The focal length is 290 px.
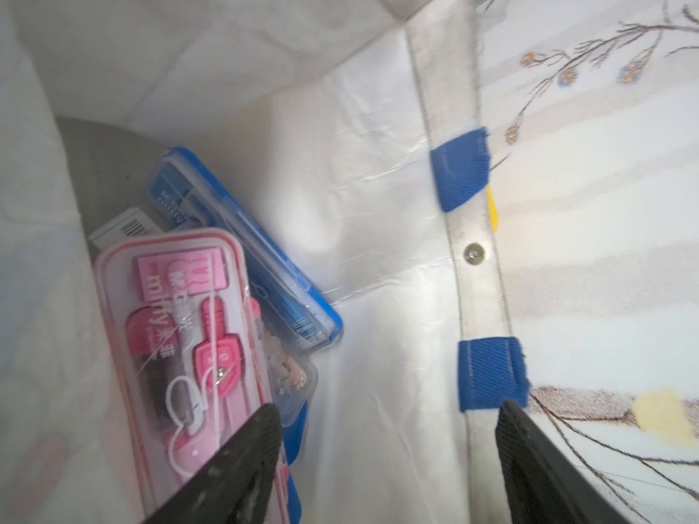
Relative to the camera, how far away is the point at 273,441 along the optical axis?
0.323 feet

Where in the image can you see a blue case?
(249, 254)

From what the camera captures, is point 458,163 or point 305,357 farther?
point 305,357

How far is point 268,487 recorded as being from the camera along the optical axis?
95 millimetres

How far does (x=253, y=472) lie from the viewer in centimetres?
8.6

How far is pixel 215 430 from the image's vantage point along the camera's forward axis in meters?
0.135

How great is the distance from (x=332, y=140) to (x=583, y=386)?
301mm

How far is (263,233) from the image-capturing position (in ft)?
0.677

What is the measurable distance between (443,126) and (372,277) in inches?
4.06

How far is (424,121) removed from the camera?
13.8 cm

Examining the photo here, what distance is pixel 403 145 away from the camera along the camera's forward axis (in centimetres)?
14.8

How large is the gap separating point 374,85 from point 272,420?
0.438 ft

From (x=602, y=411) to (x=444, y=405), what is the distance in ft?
0.625

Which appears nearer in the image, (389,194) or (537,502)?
(537,502)

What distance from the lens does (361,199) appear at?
0.173 m

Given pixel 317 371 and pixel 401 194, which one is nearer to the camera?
pixel 401 194

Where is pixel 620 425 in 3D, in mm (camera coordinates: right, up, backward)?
(231, -130, -229)

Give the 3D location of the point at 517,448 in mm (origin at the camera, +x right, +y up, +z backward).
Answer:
(46, -47, -76)
